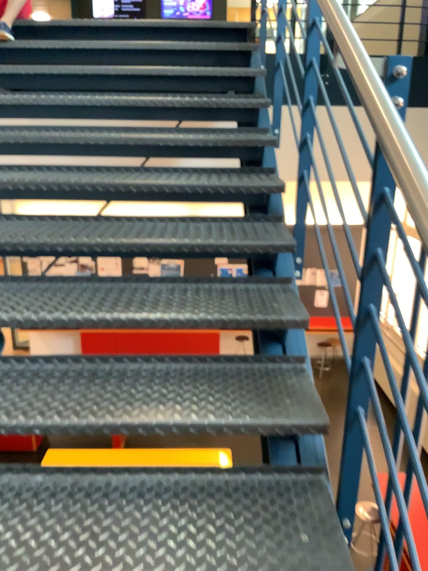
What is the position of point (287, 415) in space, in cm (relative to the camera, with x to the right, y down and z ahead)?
(20, 36, 128)

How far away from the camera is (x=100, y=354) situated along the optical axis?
4.92 feet

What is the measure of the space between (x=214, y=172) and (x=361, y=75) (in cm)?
146

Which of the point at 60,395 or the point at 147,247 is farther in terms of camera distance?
the point at 147,247

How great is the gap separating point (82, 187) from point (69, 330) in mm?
824

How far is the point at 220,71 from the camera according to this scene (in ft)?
9.55

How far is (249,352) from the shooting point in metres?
1.73

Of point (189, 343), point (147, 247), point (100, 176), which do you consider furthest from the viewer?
point (100, 176)

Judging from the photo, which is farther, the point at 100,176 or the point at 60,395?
the point at 100,176

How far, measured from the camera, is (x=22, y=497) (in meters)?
1.20

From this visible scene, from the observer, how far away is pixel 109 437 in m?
1.22

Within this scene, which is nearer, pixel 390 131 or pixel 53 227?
pixel 390 131

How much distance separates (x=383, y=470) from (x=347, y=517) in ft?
0.89

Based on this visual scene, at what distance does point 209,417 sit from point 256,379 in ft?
0.77

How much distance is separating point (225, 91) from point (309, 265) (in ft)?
4.90

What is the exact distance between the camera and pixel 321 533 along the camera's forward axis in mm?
1105

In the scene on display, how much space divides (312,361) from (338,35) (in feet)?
2.74

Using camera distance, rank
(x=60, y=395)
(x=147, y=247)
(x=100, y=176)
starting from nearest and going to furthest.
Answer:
(x=60, y=395) < (x=147, y=247) < (x=100, y=176)

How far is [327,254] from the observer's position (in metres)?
1.54

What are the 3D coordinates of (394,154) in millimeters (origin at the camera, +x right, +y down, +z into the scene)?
(241, -166, 641)

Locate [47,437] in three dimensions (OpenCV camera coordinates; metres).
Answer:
(-0.43, 0.40, 1.24)

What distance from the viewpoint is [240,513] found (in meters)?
1.15

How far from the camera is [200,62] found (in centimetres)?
298
